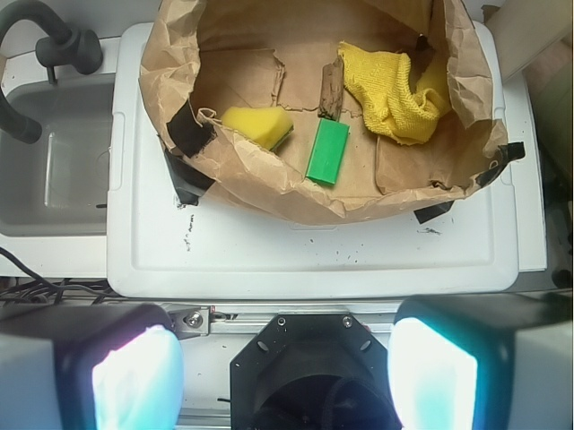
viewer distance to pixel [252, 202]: 0.196 m
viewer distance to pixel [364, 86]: 0.290 m
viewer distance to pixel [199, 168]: 0.195 m
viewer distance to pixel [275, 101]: 0.297 m
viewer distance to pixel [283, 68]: 0.296 m
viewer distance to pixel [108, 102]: 0.349 m
